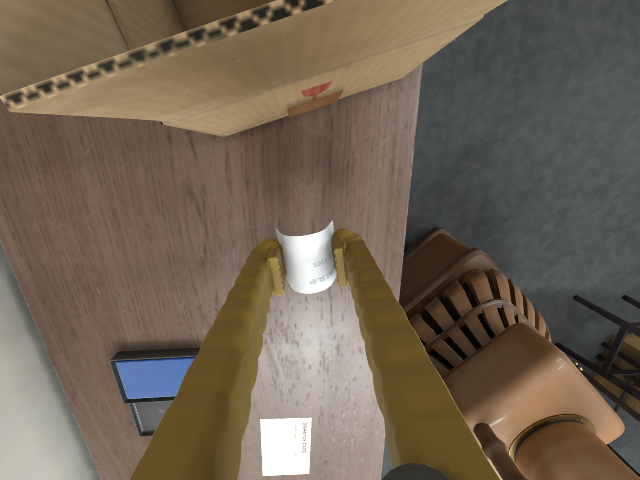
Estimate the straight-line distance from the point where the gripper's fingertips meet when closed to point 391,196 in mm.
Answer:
126

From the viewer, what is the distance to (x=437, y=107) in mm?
1026

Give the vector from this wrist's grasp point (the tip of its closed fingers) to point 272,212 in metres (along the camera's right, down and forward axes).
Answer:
(-0.043, -0.046, 0.057)

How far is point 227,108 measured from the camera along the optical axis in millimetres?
154

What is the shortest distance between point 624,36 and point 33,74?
1.699 m

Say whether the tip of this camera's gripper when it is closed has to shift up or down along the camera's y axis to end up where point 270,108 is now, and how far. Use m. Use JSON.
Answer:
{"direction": "up", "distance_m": 0.114}

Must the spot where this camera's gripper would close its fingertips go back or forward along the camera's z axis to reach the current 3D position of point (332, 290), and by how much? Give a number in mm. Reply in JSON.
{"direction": "forward", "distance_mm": 93}

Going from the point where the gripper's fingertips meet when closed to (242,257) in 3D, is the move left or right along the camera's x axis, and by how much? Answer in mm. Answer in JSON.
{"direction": "left", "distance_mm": 80}

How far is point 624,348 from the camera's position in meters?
1.395

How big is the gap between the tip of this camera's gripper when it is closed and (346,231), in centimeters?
4.1

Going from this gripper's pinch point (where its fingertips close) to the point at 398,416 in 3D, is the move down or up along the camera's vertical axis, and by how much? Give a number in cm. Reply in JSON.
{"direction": "down", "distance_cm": 3.1}

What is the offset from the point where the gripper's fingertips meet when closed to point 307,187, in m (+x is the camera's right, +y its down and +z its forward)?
(-0.003, -0.072, 0.051)

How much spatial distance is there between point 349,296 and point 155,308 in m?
0.239

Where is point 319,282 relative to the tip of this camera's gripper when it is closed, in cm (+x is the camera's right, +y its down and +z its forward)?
(1.0, 2.0, -1.7)

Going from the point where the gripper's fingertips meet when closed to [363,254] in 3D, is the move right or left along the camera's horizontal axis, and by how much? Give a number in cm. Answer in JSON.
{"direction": "right", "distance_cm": 4.1}

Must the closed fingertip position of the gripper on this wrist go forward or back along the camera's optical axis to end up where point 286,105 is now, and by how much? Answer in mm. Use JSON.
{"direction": "back", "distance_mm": 29}

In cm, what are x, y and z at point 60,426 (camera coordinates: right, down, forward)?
(-35.9, 25.8, 36.1)

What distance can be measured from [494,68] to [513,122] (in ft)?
0.737

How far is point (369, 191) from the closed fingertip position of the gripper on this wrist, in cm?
11.0

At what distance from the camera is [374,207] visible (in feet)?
0.970
